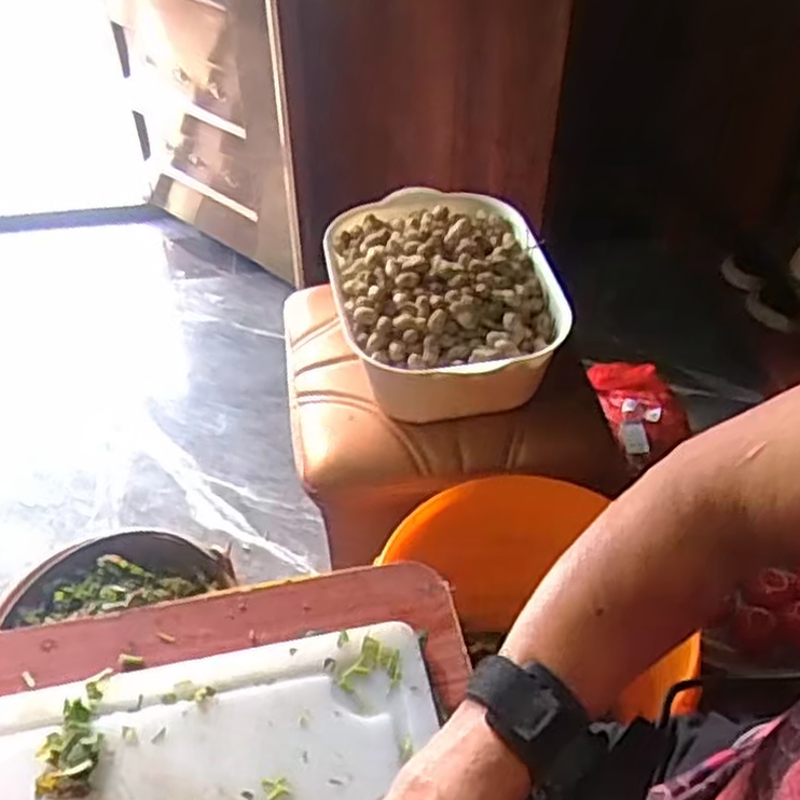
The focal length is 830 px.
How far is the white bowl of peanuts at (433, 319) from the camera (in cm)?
100.4
